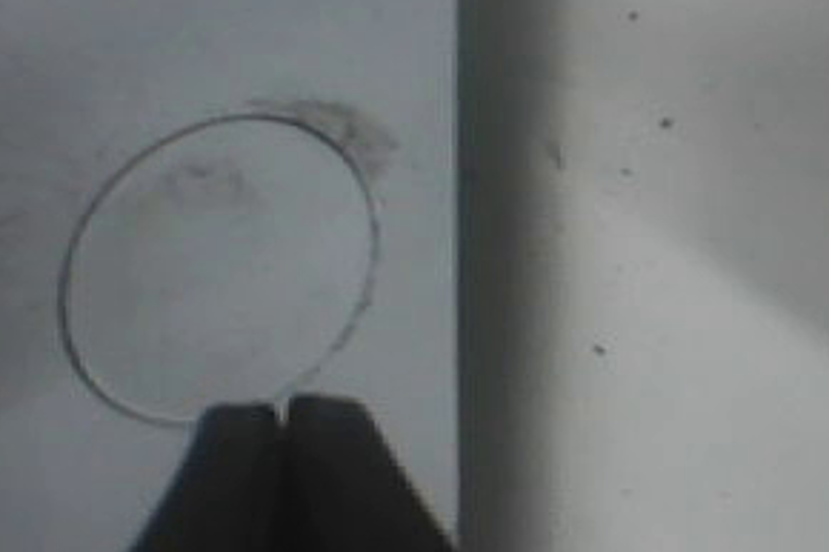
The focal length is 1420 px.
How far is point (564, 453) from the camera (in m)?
0.184
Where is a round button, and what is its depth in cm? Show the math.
Position in the image: (218, 267)
Edges: (62, 314), (378, 215)
Span in the image = sqrt((378 - 62)^2 + (314 - 215)^2) = 331 px
True span: about 3.6 cm
Distance from the camera = focal length * true span / span in the image = 1420 * 3.6 / 331 = 15.4 cm
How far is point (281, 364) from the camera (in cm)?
15.6
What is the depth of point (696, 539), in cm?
16.1
